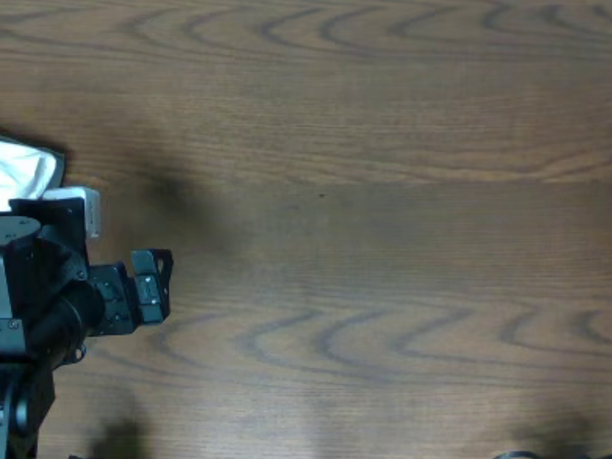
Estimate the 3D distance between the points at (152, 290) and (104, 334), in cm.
5.8
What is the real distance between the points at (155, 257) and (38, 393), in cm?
16.9
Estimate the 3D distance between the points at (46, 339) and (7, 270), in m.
0.077
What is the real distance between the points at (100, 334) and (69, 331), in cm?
6.4
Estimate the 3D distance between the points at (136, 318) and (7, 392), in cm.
17.5
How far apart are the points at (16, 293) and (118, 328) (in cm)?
13.2
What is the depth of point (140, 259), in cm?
61.5
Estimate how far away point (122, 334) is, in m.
0.614
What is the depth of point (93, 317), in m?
0.591
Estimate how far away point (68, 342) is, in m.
0.557
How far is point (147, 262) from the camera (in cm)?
61.3
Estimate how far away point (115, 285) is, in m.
0.598
